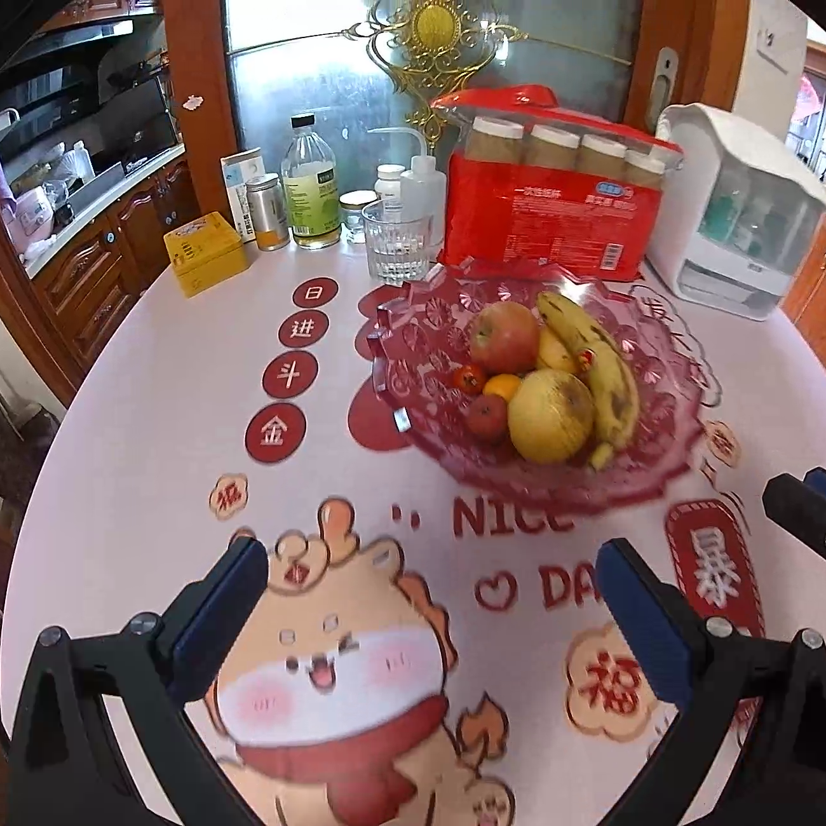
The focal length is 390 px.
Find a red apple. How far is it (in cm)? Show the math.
Position in the image: (505, 331)
Opposite edges: (469, 338), (539, 336)
Apparent span = sqrt((539 - 469)^2 + (338 - 336)^2) = 70 px
True span: about 5.9 cm
Depth = focal length * true span / apparent span = 390 * 5.9 / 70 = 32.9 cm
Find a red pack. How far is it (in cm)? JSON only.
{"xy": [544, 182], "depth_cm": 34.8}
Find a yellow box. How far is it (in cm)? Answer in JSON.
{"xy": [205, 248], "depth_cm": 42.9}
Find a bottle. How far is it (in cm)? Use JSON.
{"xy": [307, 170], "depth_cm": 40.7}
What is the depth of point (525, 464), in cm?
28.3
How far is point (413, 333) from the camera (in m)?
0.321
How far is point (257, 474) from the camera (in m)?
0.293
